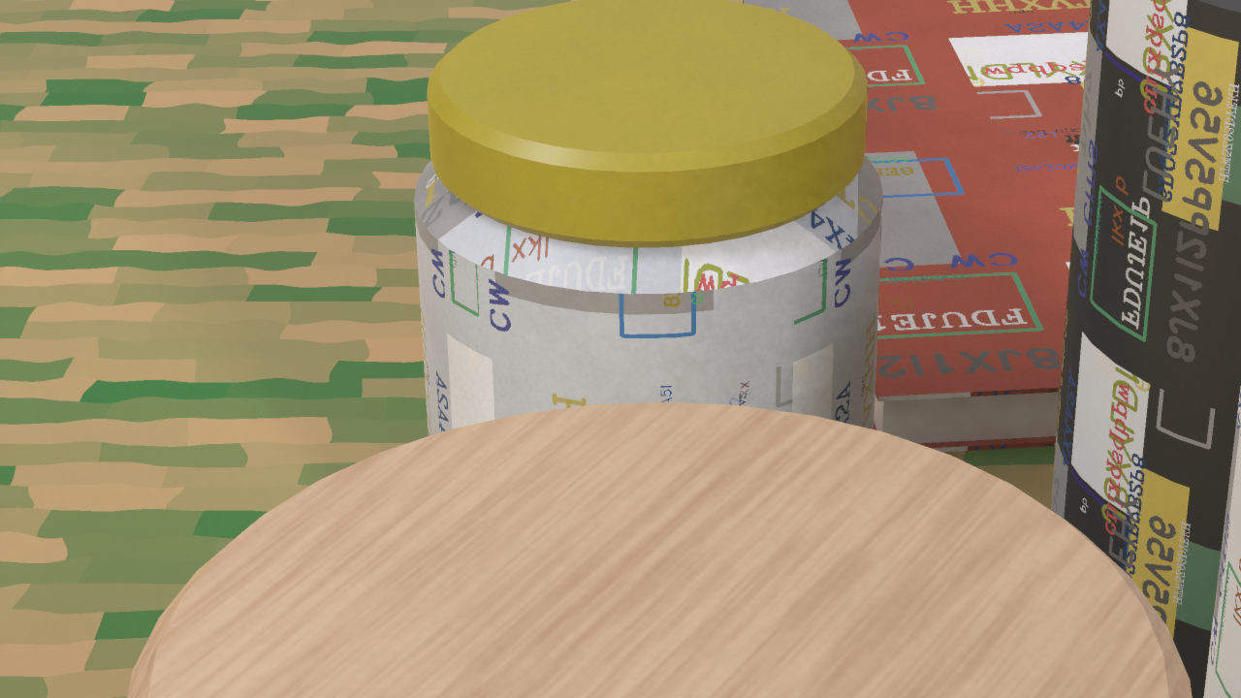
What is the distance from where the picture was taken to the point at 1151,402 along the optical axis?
35.4cm

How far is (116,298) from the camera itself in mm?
539

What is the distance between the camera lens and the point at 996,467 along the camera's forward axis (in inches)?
18.60

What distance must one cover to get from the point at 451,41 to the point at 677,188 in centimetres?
32.0

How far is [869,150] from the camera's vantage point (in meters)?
0.57

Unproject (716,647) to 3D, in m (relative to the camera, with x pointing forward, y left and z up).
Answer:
(0.182, -0.007, -0.022)

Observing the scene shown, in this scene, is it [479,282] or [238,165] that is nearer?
[479,282]

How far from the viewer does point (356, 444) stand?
1.586 ft

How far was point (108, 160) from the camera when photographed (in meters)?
0.60

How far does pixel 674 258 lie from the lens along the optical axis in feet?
1.20

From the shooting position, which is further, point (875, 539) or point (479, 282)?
point (479, 282)

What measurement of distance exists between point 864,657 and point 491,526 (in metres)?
0.03

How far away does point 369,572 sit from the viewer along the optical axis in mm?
191

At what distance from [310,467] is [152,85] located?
0.20 meters

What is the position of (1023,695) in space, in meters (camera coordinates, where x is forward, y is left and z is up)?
(0.176, -0.028, -0.024)

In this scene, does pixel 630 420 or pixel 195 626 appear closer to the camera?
pixel 195 626

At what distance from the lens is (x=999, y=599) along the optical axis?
0.612 ft

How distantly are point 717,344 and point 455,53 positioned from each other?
0.214 ft

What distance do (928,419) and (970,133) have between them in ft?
0.40

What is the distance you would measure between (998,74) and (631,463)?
16.56 inches

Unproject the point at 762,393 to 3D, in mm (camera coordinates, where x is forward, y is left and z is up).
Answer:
(375, -21, -7)

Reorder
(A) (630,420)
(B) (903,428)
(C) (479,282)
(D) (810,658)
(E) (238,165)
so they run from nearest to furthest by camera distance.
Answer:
(D) (810,658) → (A) (630,420) → (C) (479,282) → (B) (903,428) → (E) (238,165)

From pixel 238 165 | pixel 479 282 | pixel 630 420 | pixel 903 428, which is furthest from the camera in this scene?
pixel 238 165
